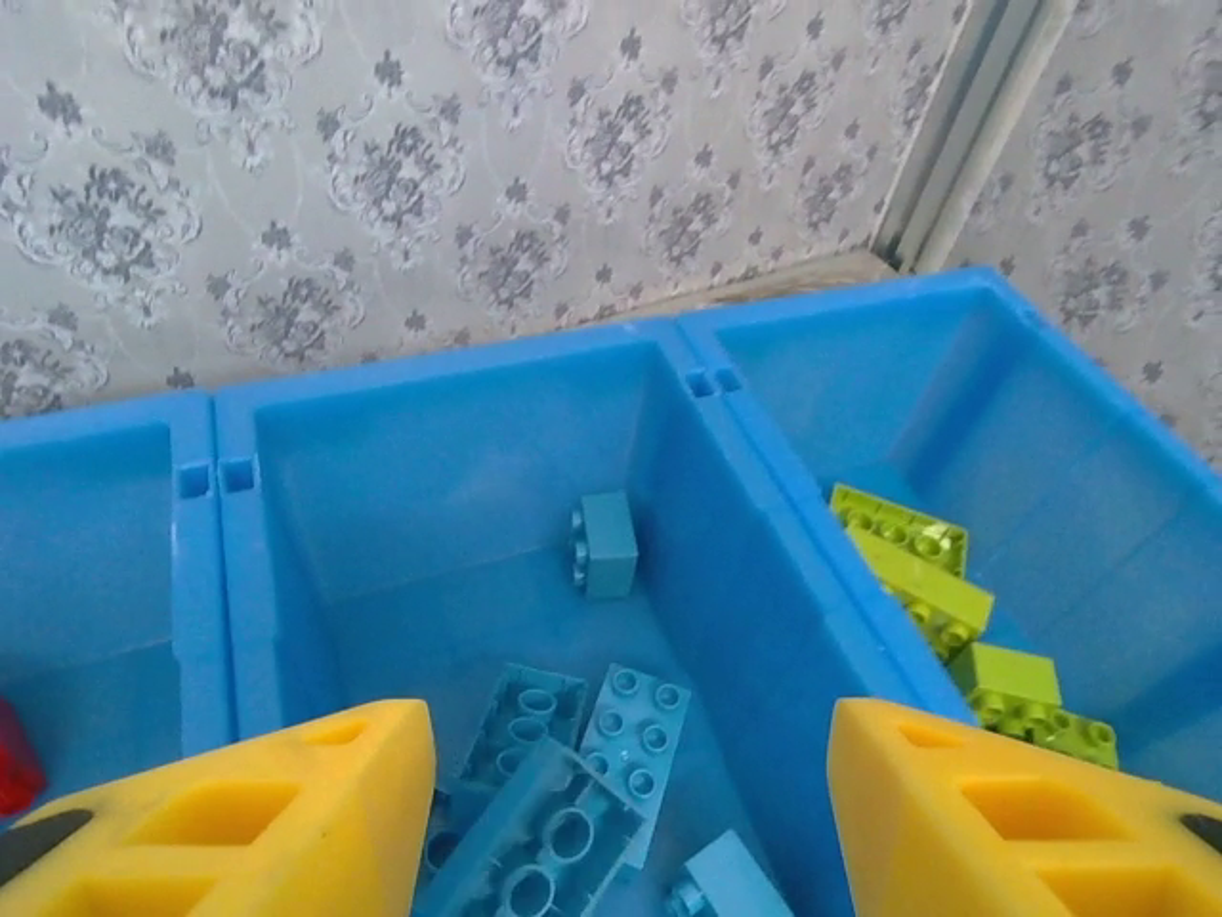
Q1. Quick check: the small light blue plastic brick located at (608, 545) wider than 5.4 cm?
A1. nope

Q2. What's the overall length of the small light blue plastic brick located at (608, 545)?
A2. 4.4 cm

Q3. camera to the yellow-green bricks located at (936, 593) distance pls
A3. 29.9 cm

